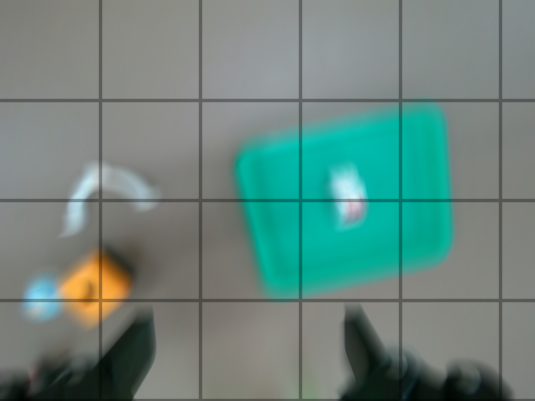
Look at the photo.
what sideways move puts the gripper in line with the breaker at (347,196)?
I'd say 13.0 cm right.
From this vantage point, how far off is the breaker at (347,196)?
48.3 cm, roughly.
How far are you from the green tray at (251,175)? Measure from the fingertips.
About 36.8 cm.
